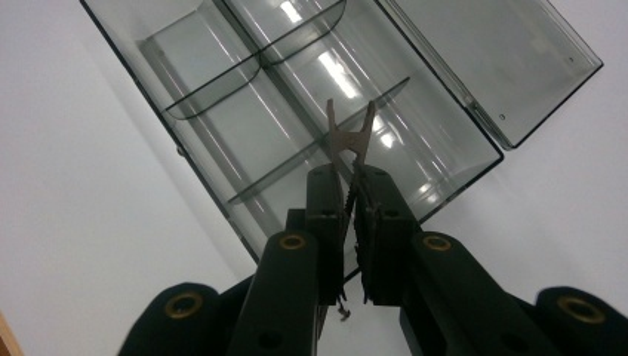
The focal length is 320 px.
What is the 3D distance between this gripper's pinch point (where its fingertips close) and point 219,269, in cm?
10.2

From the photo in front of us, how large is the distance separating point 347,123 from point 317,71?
0.038 m

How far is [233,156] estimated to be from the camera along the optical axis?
18.9 cm

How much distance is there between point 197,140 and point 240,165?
30 millimetres

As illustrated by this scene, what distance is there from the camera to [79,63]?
195 millimetres

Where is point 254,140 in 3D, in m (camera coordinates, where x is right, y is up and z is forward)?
(-0.035, 0.022, 0.191)

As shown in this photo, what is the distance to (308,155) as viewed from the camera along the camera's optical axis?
0.190 meters

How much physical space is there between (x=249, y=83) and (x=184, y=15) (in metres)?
0.060

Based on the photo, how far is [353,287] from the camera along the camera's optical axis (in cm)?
18.2

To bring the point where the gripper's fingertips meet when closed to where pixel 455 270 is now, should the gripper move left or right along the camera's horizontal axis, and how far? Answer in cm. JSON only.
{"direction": "right", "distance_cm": 1.9}

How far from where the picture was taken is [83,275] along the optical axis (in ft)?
0.580

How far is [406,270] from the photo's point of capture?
76 mm

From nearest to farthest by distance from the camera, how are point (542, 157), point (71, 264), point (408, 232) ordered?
point (408, 232) → point (71, 264) → point (542, 157)

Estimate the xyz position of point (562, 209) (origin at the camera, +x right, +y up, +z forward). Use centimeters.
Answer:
(15.3, -2.0, 19.7)

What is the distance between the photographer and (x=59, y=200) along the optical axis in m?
0.182

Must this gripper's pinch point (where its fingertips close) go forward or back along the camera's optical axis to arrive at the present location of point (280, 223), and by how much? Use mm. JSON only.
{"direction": "forward", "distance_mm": 72}

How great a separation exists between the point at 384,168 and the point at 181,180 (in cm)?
12.0

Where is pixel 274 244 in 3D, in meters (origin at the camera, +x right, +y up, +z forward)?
(-0.009, -0.015, 0.072)

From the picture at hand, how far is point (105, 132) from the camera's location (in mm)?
189

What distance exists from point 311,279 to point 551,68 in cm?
23.6

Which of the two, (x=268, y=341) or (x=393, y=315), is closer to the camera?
(x=268, y=341)

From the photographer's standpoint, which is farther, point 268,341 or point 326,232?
point 326,232

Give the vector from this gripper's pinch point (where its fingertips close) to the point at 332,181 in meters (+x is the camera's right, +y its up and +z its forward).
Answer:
(-0.003, 0.005, -0.018)

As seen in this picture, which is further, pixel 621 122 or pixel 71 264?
pixel 621 122

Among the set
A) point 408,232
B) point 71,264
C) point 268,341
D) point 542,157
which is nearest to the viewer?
point 268,341

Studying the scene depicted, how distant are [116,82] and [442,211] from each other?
21.1cm

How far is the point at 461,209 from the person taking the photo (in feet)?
0.634
